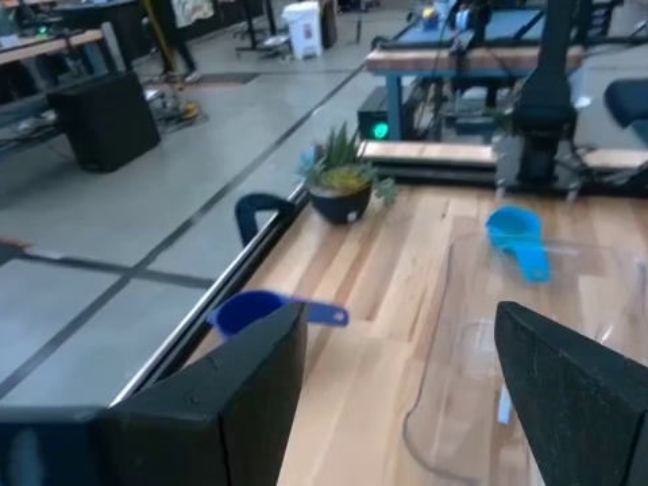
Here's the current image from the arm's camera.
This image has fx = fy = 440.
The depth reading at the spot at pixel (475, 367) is 16 inches.
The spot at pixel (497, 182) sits 27 inches from the camera.
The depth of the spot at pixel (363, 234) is 26 inches.
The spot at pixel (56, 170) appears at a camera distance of 142 inches.
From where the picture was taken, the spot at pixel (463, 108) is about 99 inches away.
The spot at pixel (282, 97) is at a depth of 184 inches.
